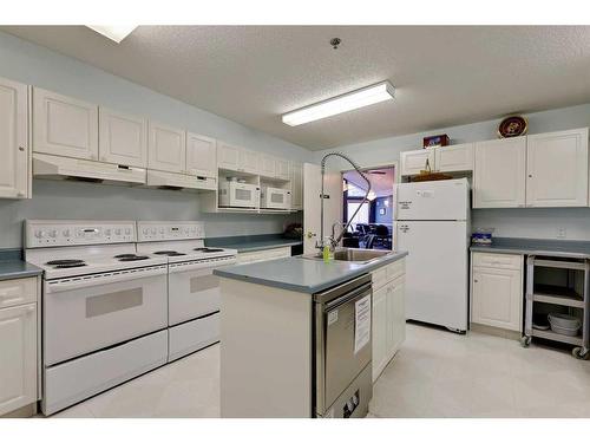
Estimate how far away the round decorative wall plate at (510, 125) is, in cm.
317.2
